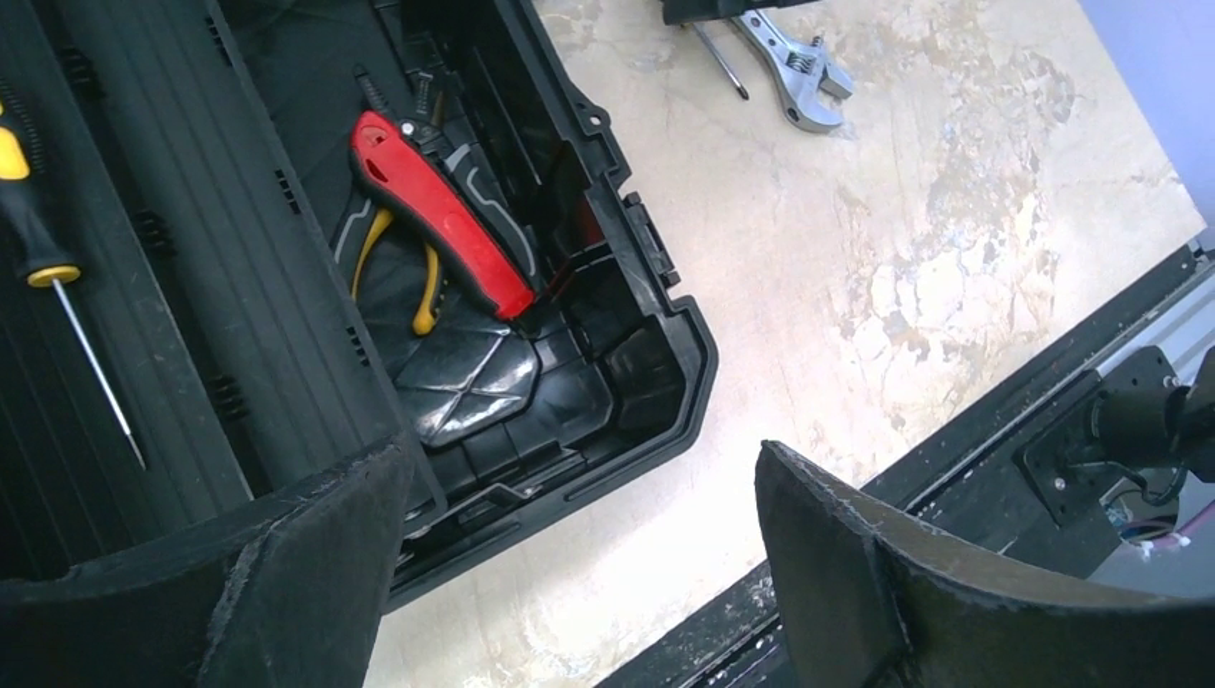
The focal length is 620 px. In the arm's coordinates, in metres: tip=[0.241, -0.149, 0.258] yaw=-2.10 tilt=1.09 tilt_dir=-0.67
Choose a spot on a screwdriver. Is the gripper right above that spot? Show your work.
Screwdriver: at (47, 268)
Spot straight below the gripper: (500, 476)
Offset right in the image ≈ -0.171 m
Offset up in the image ≈ 0.066 m
Image right, in the arm's axes = (cos(yaw), sin(yaw)) = (cos(-2.10), sin(-2.10)) = (-0.505, -0.863)
Image up, in the arm's axes = (-sin(yaw), cos(yaw)) = (0.863, -0.505)
Move = offset right * image right + offset up * image up = -0.171 * (-0.505, -0.863) + 0.066 * (0.863, -0.505) = (0.143, 0.114) m
Target = tip + move = (0.241, -0.149) + (0.143, 0.114) = (0.384, -0.035) m
Distance to move = sqrt(0.143^2 + 0.114^2) = 0.183 m
Lined up (within 0.02 m)? 0.183 >= 0.02, so no
